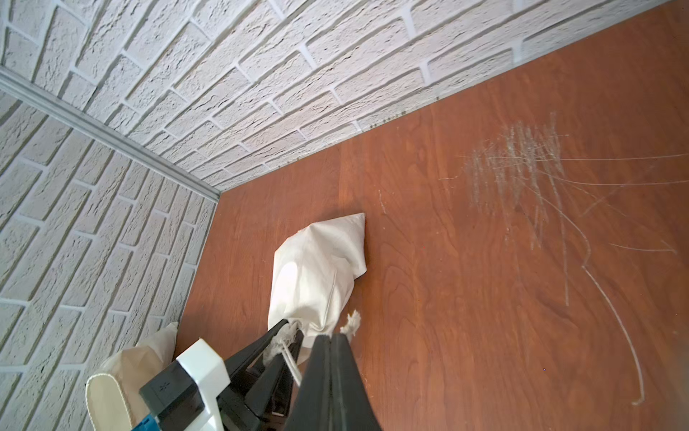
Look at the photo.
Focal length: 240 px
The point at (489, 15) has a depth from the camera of thirty-eight centimetres.
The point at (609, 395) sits twenty-two centimetres from the camera.
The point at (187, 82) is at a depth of fifty-three centimetres.
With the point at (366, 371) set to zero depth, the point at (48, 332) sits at eighteen centimetres.
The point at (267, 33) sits forty-three centimetres from the camera.
